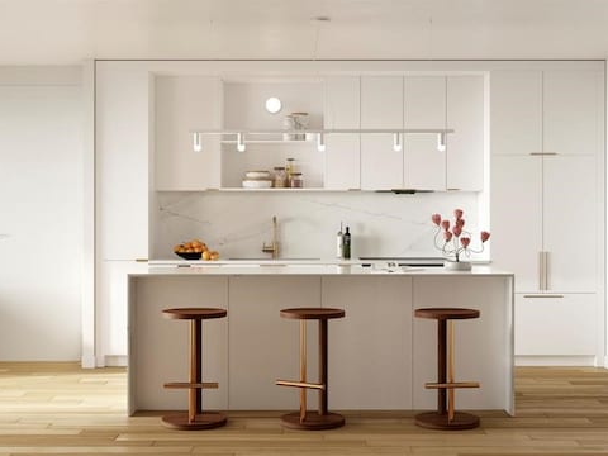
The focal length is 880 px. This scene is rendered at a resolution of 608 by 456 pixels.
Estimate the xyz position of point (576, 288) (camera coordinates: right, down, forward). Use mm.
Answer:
(2370, 522, 7598)

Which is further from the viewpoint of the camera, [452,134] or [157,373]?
[452,134]

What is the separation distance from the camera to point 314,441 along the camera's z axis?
507 centimetres

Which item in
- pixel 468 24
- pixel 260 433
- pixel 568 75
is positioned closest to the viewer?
pixel 260 433

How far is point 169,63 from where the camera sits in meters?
7.73

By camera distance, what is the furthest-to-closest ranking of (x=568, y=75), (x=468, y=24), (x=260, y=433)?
(x=568, y=75), (x=468, y=24), (x=260, y=433)

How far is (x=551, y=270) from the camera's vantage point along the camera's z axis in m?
7.62

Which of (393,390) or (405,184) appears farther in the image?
(405,184)

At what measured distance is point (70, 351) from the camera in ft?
26.1

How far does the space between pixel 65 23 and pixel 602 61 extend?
450 centimetres

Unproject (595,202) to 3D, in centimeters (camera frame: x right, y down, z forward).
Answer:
(254, -23, 761)

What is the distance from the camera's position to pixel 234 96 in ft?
26.8

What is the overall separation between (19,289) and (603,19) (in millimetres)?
5422

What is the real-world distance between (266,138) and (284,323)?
8.83 ft

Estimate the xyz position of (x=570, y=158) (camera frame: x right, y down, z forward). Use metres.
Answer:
(2.33, -0.60, 7.65)

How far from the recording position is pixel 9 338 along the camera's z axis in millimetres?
7993

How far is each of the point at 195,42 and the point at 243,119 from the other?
128cm

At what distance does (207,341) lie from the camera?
5.90 metres

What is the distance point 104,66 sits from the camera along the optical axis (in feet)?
25.2

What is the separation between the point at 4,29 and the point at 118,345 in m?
2.78

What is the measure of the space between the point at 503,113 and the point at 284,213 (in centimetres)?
217

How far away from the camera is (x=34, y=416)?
18.9 feet

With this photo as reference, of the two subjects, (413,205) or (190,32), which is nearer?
(190,32)
